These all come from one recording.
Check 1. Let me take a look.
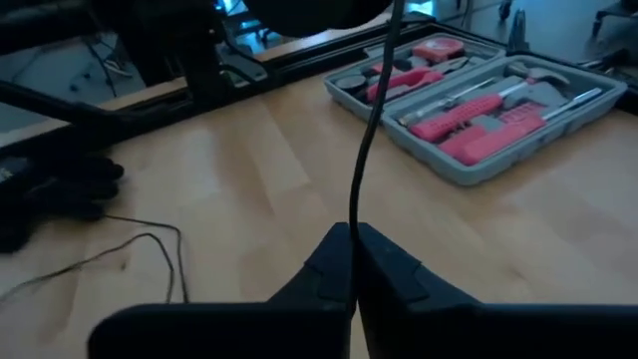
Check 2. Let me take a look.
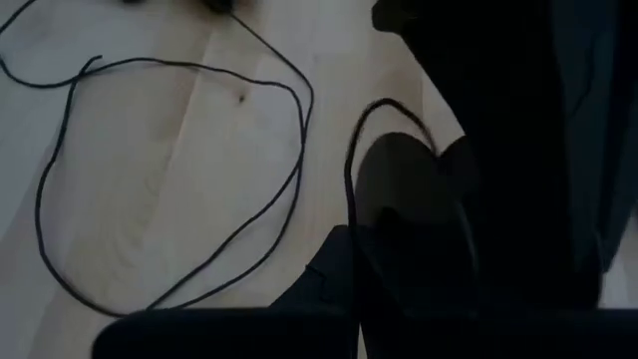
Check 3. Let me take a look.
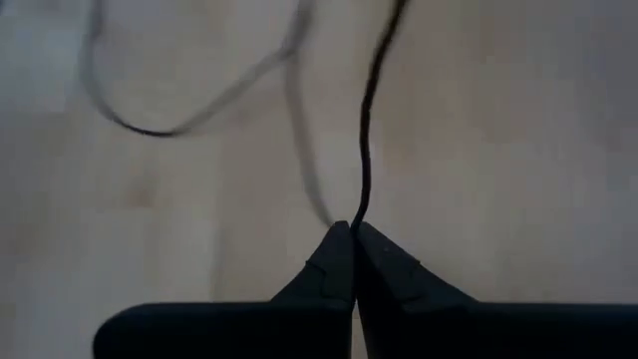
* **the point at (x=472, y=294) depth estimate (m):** 0.13
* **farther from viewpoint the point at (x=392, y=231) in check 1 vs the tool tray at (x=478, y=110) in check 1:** tool tray at (x=478, y=110) in check 1
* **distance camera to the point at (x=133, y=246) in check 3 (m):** 0.18
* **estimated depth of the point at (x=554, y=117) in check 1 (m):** 0.29
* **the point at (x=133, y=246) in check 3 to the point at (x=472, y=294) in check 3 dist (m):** 0.17
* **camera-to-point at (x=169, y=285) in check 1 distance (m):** 0.25
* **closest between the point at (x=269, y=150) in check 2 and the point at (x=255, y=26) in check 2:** point at (x=269, y=150) in check 2
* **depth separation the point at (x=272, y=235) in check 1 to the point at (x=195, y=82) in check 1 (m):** 0.17
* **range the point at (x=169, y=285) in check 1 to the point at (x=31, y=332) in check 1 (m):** 0.10
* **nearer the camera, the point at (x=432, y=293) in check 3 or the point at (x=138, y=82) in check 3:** point at (x=432, y=293) in check 3
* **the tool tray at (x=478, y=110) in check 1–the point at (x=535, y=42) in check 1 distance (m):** 2.41
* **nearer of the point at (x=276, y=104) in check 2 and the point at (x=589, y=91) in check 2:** point at (x=589, y=91) in check 2
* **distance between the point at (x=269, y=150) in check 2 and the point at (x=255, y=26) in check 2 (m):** 0.11
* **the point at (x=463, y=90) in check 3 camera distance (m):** 0.15
